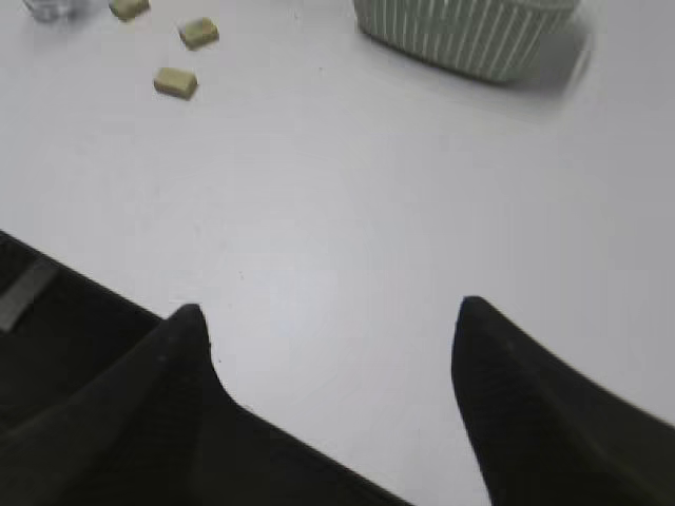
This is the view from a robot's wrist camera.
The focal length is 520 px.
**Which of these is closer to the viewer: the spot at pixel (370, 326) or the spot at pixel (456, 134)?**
The spot at pixel (370, 326), it seems.

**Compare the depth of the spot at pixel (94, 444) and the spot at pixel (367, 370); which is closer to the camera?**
The spot at pixel (94, 444) is closer.

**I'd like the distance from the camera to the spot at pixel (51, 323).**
1107 mm, roughly.

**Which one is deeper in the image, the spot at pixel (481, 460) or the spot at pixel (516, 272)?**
The spot at pixel (516, 272) is the more distant one.

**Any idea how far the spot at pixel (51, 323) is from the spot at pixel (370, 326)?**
They're about 988 mm apart.

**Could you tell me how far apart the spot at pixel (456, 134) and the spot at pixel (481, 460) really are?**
~380 mm

